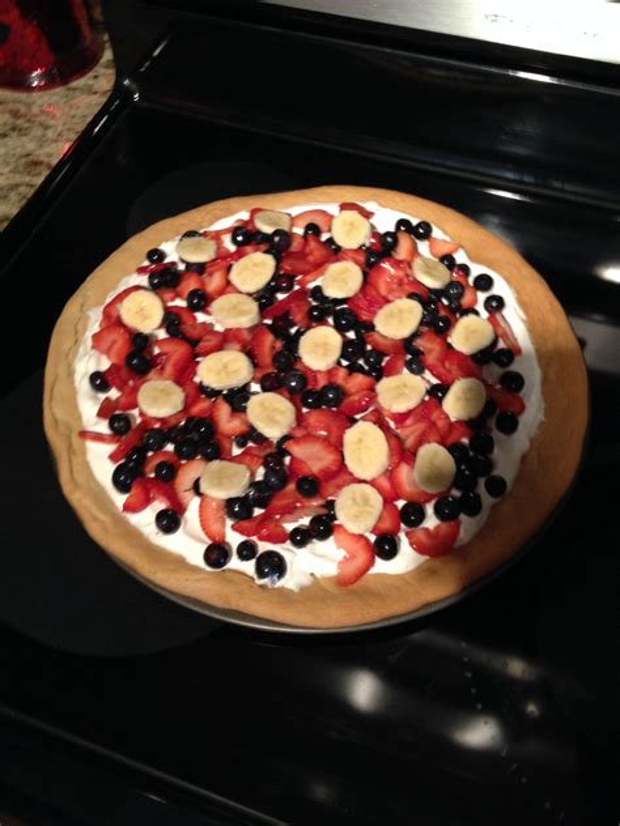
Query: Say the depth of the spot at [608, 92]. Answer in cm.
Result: 82.3
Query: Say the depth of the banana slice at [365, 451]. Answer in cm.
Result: 77.3
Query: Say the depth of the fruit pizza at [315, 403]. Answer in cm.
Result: 79.9
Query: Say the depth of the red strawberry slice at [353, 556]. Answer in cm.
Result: 74.2
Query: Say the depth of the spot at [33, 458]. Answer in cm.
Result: 83.7
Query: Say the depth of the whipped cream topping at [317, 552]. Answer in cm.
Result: 74.9
